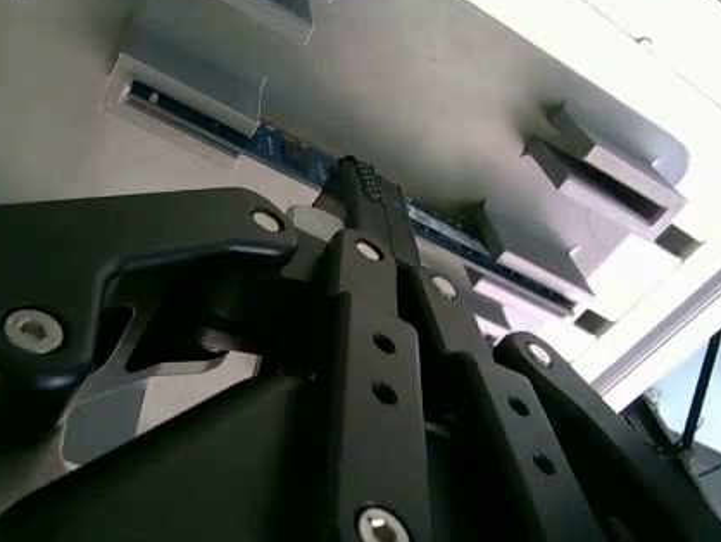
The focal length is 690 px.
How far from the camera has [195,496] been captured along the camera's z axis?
0.069 metres

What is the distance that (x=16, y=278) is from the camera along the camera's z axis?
7.8 centimetres

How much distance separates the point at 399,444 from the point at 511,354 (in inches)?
1.95

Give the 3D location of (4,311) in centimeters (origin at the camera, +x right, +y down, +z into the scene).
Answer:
(-3.9, 0.5, 7.3)

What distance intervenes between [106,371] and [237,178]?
4.10 inches

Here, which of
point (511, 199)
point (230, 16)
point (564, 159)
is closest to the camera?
point (230, 16)

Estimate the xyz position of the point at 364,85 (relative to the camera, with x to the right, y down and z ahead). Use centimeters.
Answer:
(0.1, -4.9, 18.1)

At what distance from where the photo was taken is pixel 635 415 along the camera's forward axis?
121.0cm

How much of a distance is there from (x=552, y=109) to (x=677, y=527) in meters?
0.125

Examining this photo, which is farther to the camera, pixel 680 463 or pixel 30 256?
pixel 680 463

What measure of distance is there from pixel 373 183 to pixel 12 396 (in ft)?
0.341

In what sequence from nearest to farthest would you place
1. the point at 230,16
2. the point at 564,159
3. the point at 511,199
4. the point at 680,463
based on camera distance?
the point at 230,16 → the point at 564,159 → the point at 511,199 → the point at 680,463

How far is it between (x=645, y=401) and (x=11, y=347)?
128.0cm

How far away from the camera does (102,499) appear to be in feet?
0.207

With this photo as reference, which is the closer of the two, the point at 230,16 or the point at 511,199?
the point at 230,16

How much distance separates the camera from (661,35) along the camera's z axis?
0.619 feet

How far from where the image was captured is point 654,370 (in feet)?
0.874

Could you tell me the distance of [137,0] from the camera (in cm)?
16.1

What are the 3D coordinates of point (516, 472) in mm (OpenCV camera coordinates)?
(19, 24, 84)

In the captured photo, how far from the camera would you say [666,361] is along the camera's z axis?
264 millimetres

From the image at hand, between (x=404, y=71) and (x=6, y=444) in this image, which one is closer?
(x=6, y=444)

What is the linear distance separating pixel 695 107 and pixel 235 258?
158 millimetres

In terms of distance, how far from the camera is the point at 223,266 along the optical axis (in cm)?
10.8
